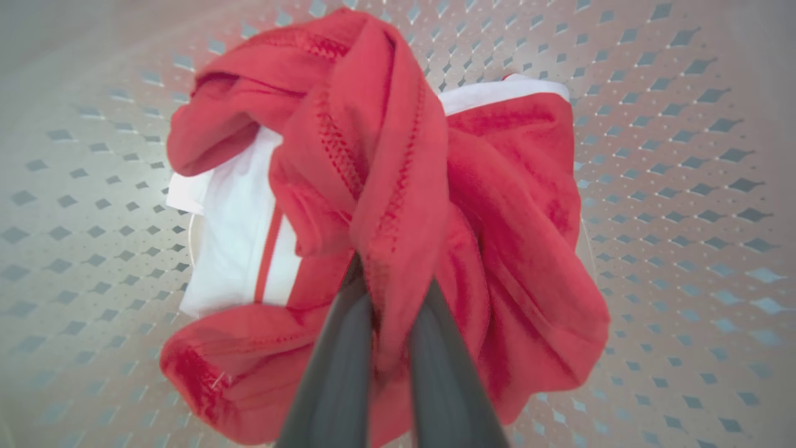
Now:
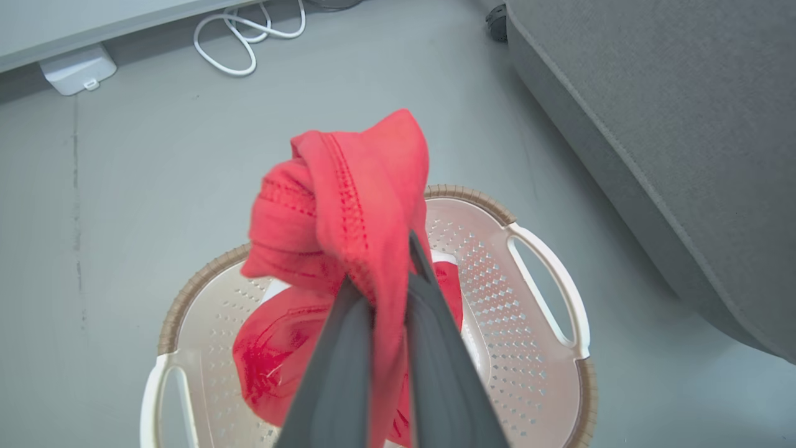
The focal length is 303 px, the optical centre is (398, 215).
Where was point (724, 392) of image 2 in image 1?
out of view
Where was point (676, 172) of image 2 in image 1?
out of view
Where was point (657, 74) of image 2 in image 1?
out of view
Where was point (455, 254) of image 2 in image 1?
[577, 77]
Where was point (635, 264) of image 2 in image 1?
out of view
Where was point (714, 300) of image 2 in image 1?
out of view
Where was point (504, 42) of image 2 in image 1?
out of view
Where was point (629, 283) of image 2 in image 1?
out of view
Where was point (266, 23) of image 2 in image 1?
out of view
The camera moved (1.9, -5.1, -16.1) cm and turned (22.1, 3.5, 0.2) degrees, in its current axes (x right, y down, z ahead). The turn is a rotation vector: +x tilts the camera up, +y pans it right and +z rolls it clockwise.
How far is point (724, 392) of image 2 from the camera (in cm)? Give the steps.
Same point in image 1: out of view, so can't triangulate
Depth by eye: about 36.2 cm
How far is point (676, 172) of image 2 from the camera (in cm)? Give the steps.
Same point in image 1: out of view, so can't triangulate
Depth by eye: about 28.8 cm
